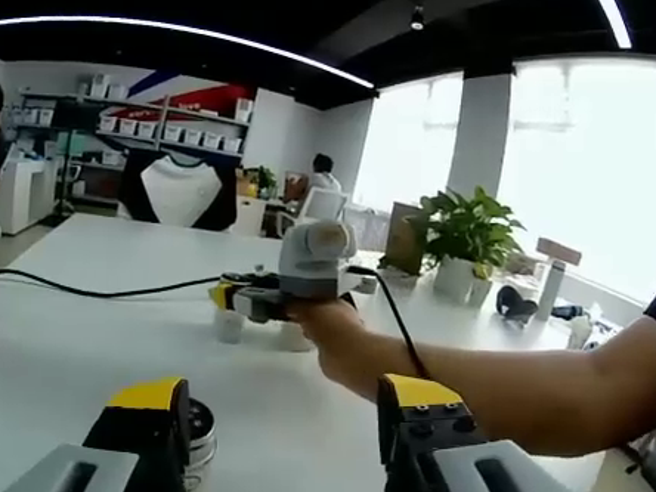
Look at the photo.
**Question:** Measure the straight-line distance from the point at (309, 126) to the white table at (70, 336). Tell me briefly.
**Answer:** Straight line: 19.0 ft.

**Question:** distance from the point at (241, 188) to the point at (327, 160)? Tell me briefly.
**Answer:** I get 2.9 ft.

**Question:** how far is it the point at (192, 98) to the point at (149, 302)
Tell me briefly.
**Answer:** Close to 17.3 ft.

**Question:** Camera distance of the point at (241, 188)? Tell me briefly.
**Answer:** It's about 9.8 ft away.

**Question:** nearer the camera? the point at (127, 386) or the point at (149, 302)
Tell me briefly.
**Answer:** The point at (127, 386) is closest.

